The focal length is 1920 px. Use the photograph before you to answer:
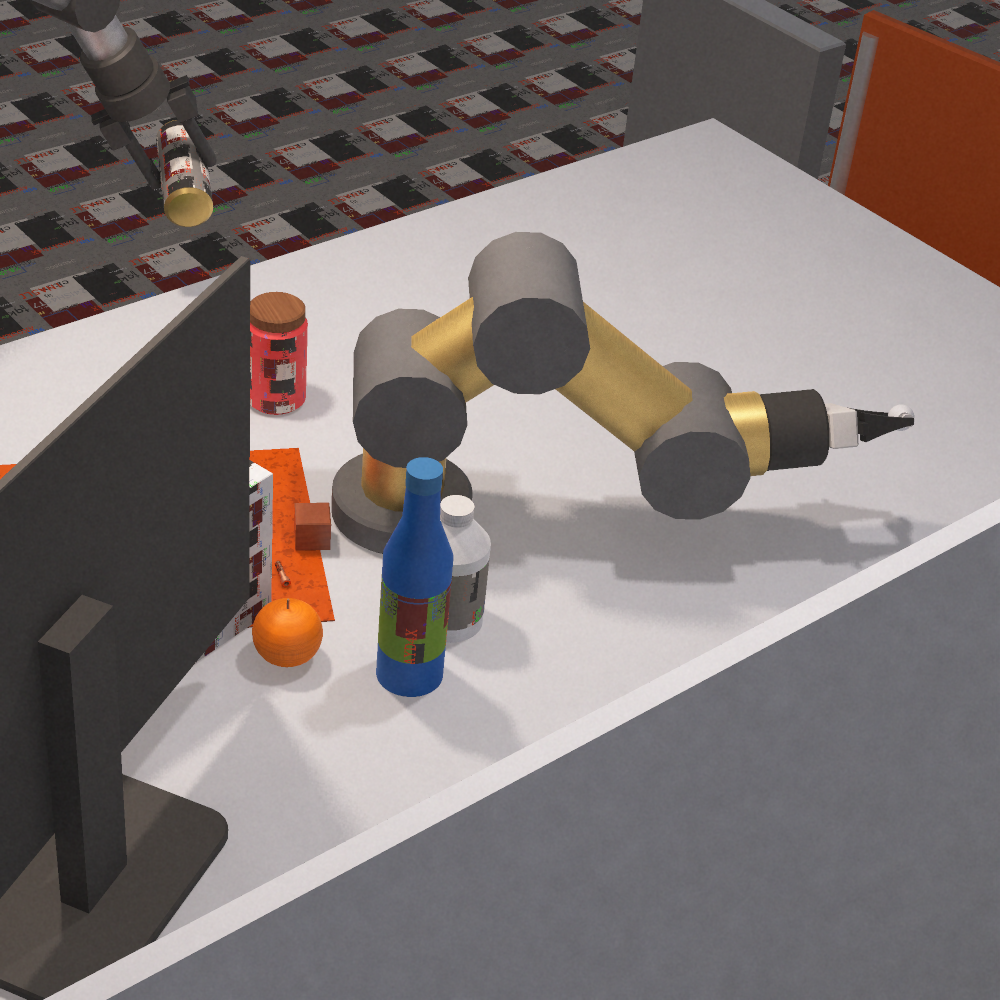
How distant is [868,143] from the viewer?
9.880 feet

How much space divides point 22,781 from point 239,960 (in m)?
0.281

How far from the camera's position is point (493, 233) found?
7.655 feet

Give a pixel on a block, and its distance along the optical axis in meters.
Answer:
(312, 526), 1.813 meters

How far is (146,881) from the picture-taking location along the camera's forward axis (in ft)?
4.885

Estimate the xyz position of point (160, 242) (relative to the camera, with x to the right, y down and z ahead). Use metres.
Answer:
(-0.681, -0.517, 3.842)

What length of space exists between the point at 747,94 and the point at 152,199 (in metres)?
1.326

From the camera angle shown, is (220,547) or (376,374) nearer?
(220,547)

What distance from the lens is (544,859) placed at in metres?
1.320

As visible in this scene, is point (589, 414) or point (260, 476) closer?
point (260, 476)

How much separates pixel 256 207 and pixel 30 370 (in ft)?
6.596

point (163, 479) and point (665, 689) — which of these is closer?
point (665, 689)

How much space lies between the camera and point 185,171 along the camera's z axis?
2.078 meters

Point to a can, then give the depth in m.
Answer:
(182, 177), 2.071 m

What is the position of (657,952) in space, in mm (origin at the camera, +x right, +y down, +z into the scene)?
(125, 359, 1521)

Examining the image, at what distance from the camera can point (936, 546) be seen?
1.468 metres

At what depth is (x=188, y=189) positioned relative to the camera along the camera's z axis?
205.9 centimetres

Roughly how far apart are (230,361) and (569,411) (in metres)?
0.654

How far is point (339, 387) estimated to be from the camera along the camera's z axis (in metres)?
2.051
